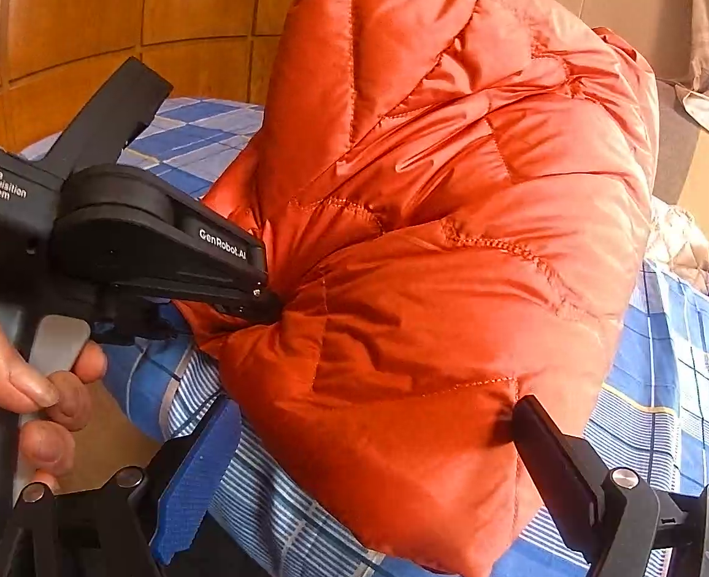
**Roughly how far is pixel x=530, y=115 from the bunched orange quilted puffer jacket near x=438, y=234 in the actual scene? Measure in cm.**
approximately 7.7 cm

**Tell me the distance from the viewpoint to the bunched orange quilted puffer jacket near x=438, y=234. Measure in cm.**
approximately 14.6 cm

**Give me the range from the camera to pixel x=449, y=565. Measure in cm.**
approximately 9.9 cm

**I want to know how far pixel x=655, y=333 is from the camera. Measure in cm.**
approximately 30.2 cm

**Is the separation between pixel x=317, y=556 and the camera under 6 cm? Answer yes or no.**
no

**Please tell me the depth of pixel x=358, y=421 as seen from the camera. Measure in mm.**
approximately 127 mm

